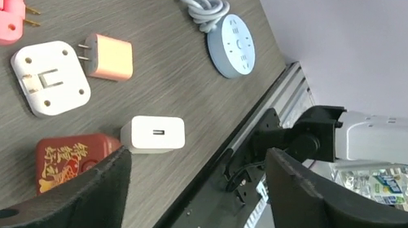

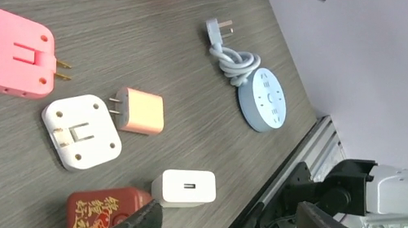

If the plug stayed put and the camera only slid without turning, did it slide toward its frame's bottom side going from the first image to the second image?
no
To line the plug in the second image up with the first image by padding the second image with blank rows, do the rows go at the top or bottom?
bottom
